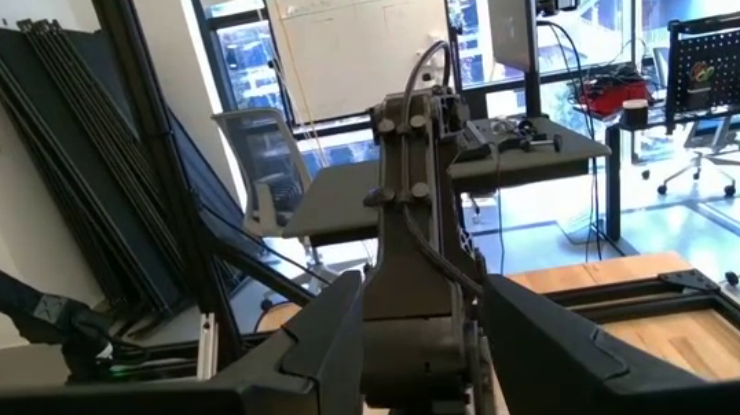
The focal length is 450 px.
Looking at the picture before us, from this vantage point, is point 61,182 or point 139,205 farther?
point 139,205

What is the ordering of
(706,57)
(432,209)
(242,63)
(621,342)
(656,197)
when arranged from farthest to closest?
(242,63) → (656,197) → (706,57) → (432,209) → (621,342)

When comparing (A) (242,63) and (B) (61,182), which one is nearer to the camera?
(B) (61,182)

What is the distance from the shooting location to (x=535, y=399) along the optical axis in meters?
0.075

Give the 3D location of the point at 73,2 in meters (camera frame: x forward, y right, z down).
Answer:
(2.991, -1.934, -1.344)

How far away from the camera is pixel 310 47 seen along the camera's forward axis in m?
3.036

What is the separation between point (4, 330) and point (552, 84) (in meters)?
3.766

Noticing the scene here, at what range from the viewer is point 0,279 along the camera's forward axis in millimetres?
612

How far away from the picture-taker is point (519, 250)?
2.698 meters

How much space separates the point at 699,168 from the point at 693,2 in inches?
47.65

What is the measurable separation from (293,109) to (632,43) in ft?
8.334

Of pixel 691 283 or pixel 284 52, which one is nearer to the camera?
pixel 691 283

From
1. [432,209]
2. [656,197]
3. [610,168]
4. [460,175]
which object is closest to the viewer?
[432,209]

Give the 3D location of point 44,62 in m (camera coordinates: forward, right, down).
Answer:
(2.543, -1.801, -0.804)

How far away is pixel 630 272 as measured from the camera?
73.0cm

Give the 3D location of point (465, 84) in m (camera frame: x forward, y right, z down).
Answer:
(3.365, 0.732, -0.938)

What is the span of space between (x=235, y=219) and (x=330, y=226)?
2.358 m

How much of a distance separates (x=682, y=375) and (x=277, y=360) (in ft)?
0.184

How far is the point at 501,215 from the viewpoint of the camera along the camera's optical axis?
3224 mm

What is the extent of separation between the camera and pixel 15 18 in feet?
8.574

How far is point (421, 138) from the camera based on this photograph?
1.084ft

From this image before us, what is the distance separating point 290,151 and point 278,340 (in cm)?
213.6

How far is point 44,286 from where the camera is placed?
2.547m
